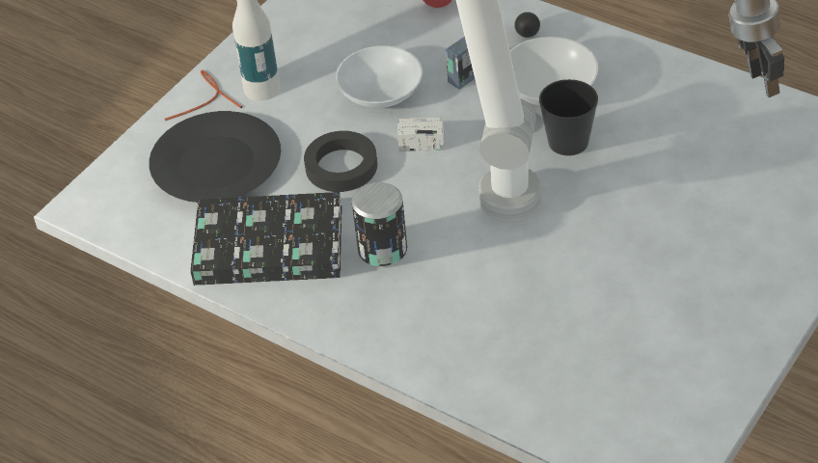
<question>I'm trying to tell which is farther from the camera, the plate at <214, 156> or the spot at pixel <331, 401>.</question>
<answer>the spot at pixel <331, 401></answer>
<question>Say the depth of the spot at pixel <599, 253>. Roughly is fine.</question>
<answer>roughly 8 feet</answer>
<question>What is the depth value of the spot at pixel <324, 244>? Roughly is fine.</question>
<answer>roughly 8 feet</answer>
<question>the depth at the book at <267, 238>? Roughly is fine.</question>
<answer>roughly 8 feet</answer>
